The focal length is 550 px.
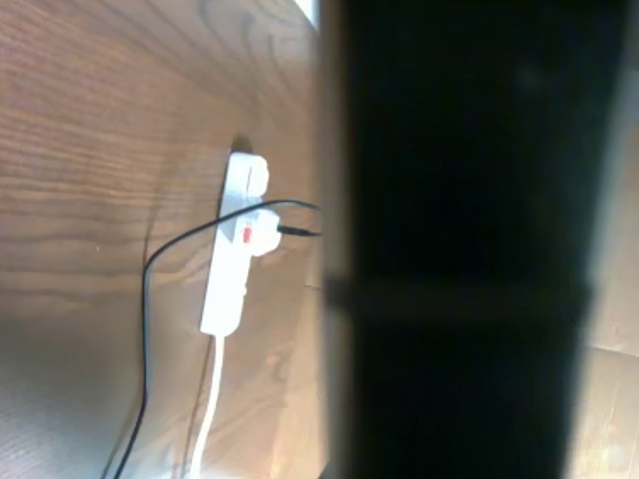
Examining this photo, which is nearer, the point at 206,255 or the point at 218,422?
the point at 206,255

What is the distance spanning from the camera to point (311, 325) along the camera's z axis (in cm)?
109.9

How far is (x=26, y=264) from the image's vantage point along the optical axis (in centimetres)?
37.0

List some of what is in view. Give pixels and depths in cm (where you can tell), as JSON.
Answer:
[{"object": "socket", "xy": [235, 269], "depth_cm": 64.0}, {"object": "phone", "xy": [452, 252]}]

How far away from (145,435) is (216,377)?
13.9 cm

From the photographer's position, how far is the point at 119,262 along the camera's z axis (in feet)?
1.535

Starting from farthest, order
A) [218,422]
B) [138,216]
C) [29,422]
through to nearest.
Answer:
[218,422], [138,216], [29,422]

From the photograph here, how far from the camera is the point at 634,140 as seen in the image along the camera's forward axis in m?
0.887

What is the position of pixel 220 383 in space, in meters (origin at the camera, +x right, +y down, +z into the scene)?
(-0.123, 0.183, 0.728)

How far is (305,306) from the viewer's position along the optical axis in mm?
1090

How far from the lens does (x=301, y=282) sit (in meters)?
1.037

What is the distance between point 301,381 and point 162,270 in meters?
0.617

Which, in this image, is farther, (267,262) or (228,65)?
(267,262)

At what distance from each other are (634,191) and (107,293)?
83.4 centimetres

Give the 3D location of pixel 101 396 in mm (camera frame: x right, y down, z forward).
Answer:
(-176, 129, 480)

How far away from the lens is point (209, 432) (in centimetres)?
73.6

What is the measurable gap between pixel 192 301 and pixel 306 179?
1.288ft

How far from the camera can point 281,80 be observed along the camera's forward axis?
72.9cm
